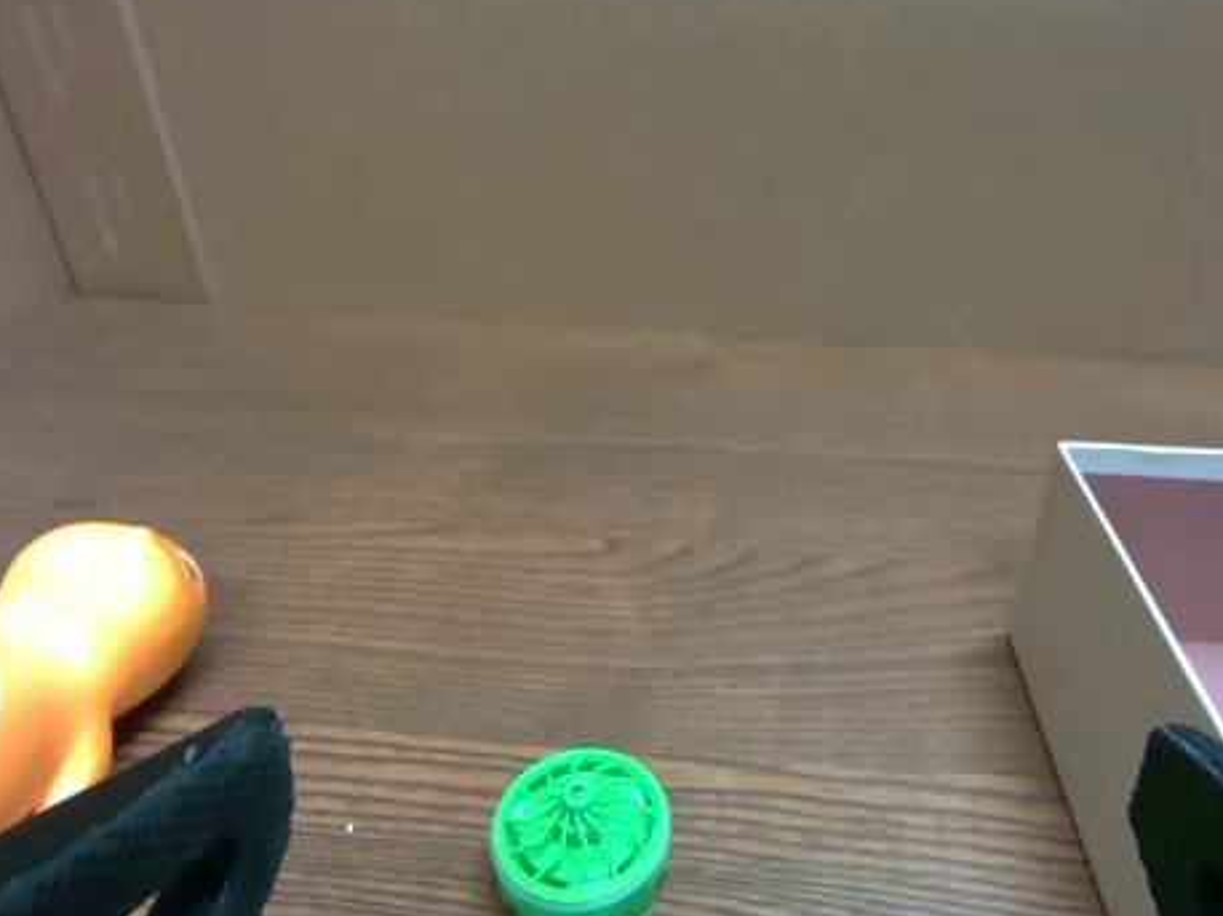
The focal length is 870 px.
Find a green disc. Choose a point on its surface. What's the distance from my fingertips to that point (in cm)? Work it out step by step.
Where the fingertips would meet: at (713, 752), depth ≈ 9.5 cm
Green disc: at (583, 829), depth ≈ 24.2 cm
Forward = object depth - fingertip depth = 24.2 - 9.5 = 14.7 cm
Right of the fingertips ≈ -3.8 cm
Down from the fingertips ≈ 7.4 cm
Straight-line distance = √(forward² + right² + down²) = √(14.7² + (-3.8)² + 7.4²) = 16.9 cm
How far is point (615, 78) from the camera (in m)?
0.529
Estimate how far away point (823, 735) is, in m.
0.307
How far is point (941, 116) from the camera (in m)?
0.527
